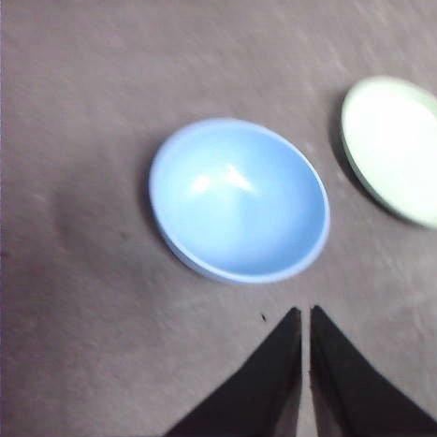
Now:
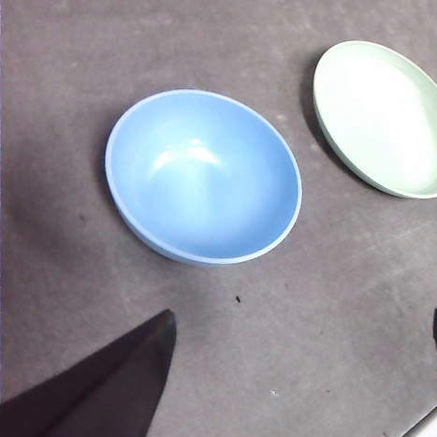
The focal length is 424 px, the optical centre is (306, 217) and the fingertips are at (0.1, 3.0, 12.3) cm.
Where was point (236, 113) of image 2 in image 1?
[271, 143]
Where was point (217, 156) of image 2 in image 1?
[252, 183]
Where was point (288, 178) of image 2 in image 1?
[317, 204]
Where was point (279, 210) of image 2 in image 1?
[307, 233]
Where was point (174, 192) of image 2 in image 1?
[211, 214]
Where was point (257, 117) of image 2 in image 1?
[290, 147]
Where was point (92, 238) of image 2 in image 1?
[131, 254]
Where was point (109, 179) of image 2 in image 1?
[153, 199]
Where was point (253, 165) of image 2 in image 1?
[284, 191]
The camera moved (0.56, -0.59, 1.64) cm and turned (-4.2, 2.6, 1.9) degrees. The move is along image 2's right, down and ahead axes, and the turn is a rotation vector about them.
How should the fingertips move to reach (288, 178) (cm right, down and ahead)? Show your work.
Match in image 1: (317, 204)
Lens distortion: small
Without the rotation = (317, 204) rotated by (4.2, -2.6, -1.9) degrees = (297, 173)
Parallax in x = 297 - 288 = 9 px, too small to triangulate
Depth ≈ 34.2 cm
Right of the camera = (x - centre x) × depth / focal length = (288 - 306) × 34.2 / 424 = -1.5 cm
Down from the camera = (y - centre y) × depth / focal length = (178 - 217) × 34.2 / 424 = -3.1 cm
From the fingertips = (right, down, depth) - fingertips = (-1.5, -3.1, 34.2) - (0.1, 3.0, 12.3) = (-1.6, -6.1, 21.9) cm
Between the fingers? no
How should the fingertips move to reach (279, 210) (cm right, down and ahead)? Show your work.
Match in image 1: (307, 233)
Lens distortion: small
Without the rotation = (307, 233) rotated by (4.2, -2.6, -1.9) degrees = (288, 202)
Parallax in x = 288 - 279 = 9 px, too small to triangulate
Depth ≈ 33.2 cm
Right of the camera = (x - centre x) × depth / focal length = (279 - 306) × 33.2 / 424 = -2.1 cm
Down from the camera = (y - centre y) × depth / focal length = (210 - 217) × 33.2 / 424 = -0.5 cm
From the fingertips = (right, down, depth) - fingertips = (-2.1, -0.5, 33.2) - (0.1, 3.0, 12.3) = (-2.2, -3.5, 20.9) cm
Between the fingers? no
